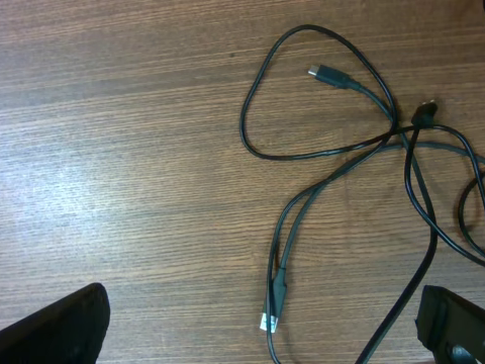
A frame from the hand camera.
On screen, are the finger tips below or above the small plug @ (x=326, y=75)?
below

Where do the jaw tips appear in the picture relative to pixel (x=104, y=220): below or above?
below

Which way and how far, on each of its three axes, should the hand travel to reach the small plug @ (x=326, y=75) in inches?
1.7 inches right, 1.6 inches up and 7.5 inches forward

